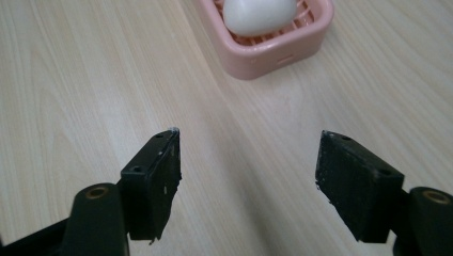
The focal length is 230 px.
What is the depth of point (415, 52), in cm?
18.7
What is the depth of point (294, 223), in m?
0.158
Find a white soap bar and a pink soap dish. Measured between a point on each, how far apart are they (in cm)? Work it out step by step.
White soap bar: pixel (253, 17), depth ≈ 15.2 cm
Pink soap dish: pixel (252, 56), depth ≈ 15.8 cm
Offset in the image plane ≈ 2.3 cm
Depth offset = 15.8 − 15.2 = 0.6 cm
Total distance = √(offset in the image plane² + depth offset²) = √(2.3² + 0.6²) = 2.4 cm
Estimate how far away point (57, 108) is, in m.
0.189
